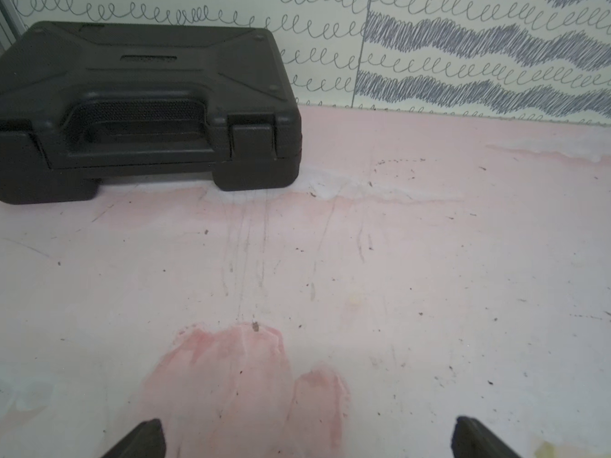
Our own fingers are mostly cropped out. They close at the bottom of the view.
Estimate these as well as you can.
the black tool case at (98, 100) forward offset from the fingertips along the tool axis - 19 centimeters
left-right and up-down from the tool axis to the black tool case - left 15 centimeters and up 9 centimeters
